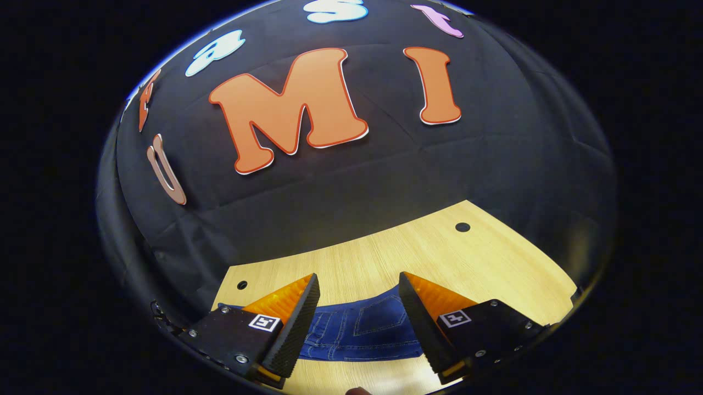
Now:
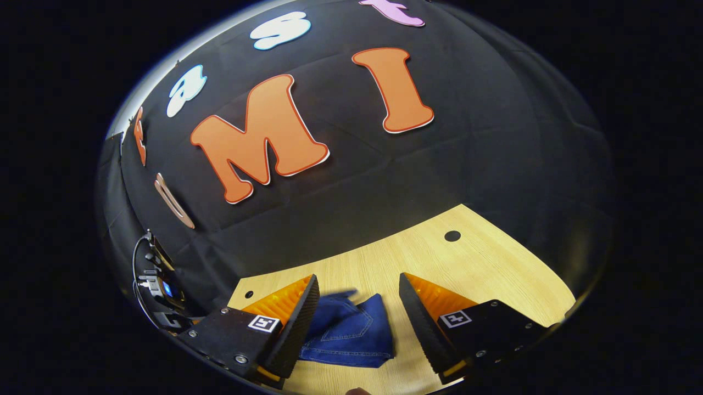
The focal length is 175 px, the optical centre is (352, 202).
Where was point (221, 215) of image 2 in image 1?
[223, 189]
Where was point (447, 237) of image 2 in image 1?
[457, 227]
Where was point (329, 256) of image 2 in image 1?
[337, 243]
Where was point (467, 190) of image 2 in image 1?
[474, 187]
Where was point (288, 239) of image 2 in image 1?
[298, 221]
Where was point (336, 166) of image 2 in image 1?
[369, 146]
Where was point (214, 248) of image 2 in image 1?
[203, 229]
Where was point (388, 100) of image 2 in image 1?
[427, 93]
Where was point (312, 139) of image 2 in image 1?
[354, 113]
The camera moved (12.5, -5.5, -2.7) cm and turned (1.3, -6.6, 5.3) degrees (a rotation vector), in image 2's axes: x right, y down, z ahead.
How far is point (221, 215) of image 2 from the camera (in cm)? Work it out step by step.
Same point in image 1: (223, 189)
Lens distortion: too large to triangulate
Depth ≈ 48.4 cm
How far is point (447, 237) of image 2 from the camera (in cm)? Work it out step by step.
Same point in image 1: (457, 227)
Lens distortion: too large to triangulate
Depth ≈ 52.4 cm
